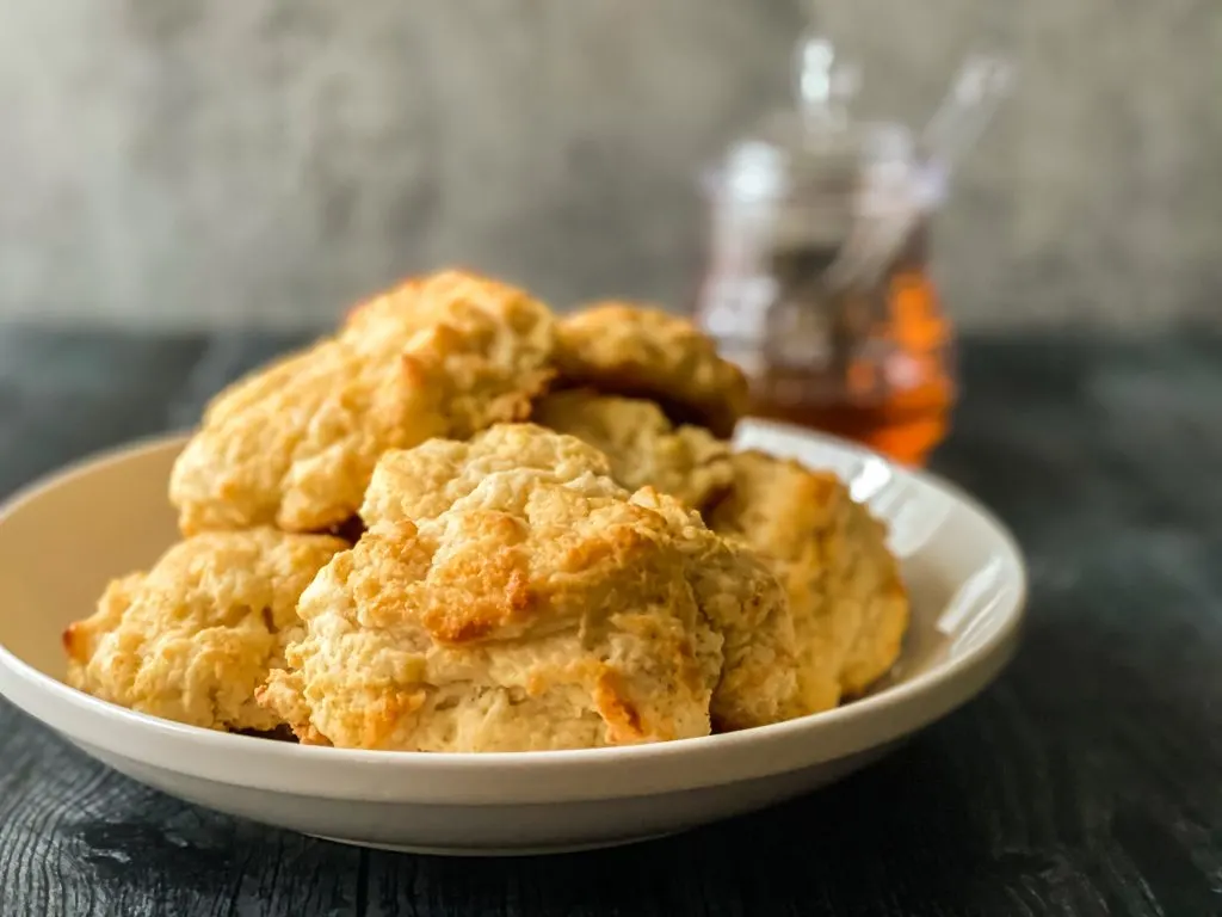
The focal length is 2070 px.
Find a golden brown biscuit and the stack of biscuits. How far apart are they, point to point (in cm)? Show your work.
Golden brown biscuit: at (528, 611), depth ≈ 34.8 cm
Stack of biscuits: at (492, 546), depth ≈ 35.7 cm
Gap in the image plane ≈ 1.3 cm
Depth gap = 35.7 - 34.8 = 0.9 cm
Straight-line distance = √(gap in the image plane² + depth gap²) = √(1.3² + 0.9²) = 1.6 cm
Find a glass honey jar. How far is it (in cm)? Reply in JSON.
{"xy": [841, 262], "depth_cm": 58.5}
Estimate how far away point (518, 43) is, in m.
0.753
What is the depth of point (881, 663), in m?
0.414
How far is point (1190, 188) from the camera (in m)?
0.780
